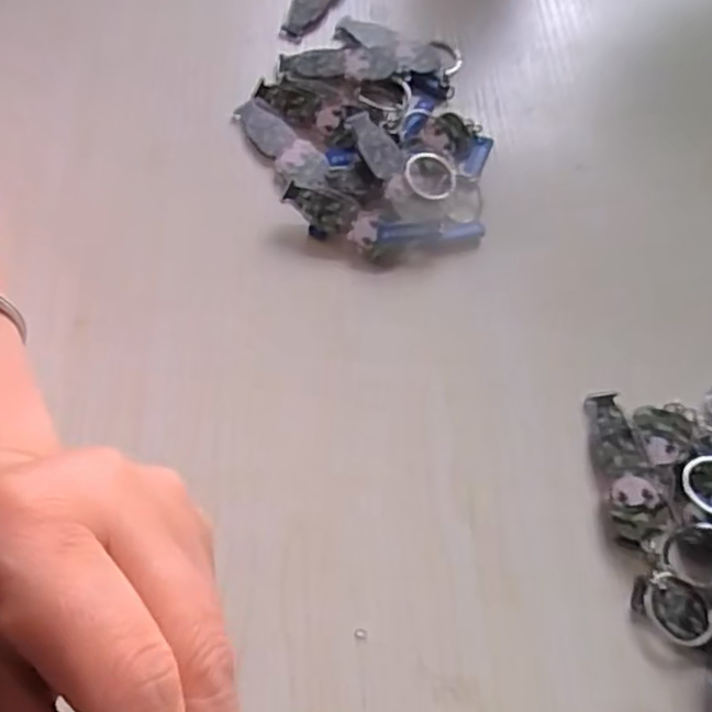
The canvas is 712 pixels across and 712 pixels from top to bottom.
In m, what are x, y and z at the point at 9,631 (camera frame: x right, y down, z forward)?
(-0.062, 0.049, 0.122)

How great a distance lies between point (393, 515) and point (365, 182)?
0.15 metres

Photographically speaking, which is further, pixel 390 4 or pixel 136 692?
pixel 390 4

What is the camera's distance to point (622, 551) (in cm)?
28.4

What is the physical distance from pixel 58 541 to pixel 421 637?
0.542 ft

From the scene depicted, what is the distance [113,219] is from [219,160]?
2.32 inches

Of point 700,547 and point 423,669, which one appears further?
point 700,547

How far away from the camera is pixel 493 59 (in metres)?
0.39

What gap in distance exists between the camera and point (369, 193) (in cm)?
32.3

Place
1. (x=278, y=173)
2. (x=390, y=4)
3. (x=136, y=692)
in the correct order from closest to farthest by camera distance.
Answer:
1. (x=136, y=692)
2. (x=278, y=173)
3. (x=390, y=4)

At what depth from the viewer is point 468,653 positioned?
0.848 ft

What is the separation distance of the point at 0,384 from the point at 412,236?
187mm

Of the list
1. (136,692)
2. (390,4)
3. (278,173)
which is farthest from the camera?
(390,4)

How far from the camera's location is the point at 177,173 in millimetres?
321

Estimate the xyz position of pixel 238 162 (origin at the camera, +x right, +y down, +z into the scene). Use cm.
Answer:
(-5.6, -9.3, 33.0)

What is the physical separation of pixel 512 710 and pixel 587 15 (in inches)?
14.21

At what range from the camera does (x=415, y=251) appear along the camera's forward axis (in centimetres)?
32.2

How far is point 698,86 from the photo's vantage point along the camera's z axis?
2.987 feet

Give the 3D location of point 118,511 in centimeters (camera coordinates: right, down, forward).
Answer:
(-4.8, 3.1, 14.0)

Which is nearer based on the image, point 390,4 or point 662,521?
point 662,521

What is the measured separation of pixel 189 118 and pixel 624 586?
27.7 cm

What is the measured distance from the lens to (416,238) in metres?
0.32

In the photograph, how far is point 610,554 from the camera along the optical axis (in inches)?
11.16
